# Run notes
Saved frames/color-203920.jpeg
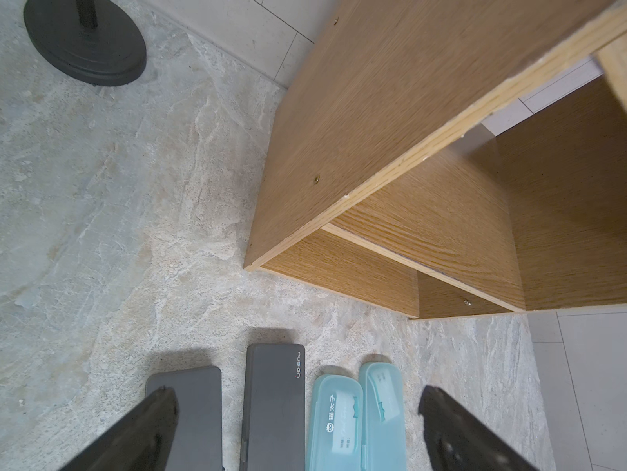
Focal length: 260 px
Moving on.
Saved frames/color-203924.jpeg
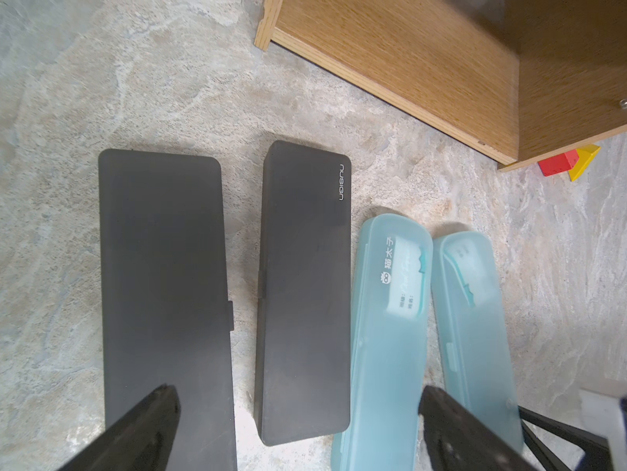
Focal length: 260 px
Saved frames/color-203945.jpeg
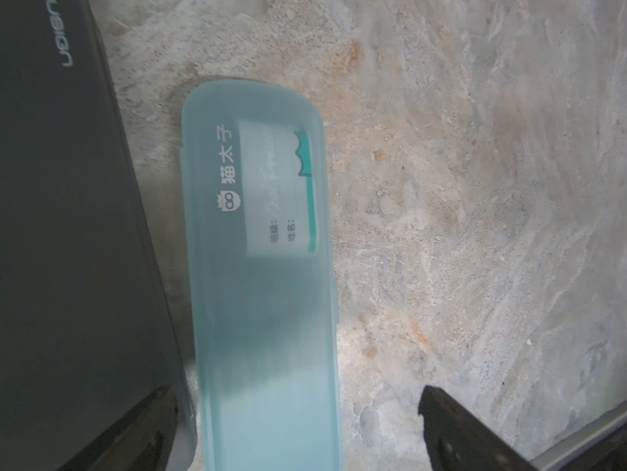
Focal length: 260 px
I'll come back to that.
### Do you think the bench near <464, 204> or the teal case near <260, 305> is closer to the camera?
the teal case

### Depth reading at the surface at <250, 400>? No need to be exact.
5 inches

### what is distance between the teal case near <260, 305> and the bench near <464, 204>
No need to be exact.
7 inches

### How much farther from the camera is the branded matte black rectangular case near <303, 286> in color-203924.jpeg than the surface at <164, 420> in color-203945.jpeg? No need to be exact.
4 inches

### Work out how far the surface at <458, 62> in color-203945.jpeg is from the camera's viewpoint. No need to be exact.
8 inches

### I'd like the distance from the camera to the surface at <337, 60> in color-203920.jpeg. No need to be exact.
10 inches

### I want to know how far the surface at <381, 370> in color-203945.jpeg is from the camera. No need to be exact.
7 inches

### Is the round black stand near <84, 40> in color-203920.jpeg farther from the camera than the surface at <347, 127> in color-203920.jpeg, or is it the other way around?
the round black stand near <84, 40> in color-203920.jpeg

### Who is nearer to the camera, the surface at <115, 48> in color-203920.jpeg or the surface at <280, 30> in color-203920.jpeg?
the surface at <115, 48> in color-203920.jpeg

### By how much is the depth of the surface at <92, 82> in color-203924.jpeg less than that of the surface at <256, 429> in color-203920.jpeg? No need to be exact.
4 inches

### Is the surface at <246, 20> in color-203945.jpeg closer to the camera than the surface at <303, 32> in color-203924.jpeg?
yes

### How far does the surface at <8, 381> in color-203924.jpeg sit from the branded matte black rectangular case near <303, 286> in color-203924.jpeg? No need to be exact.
7 inches

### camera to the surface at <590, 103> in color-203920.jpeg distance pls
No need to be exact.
13 inches

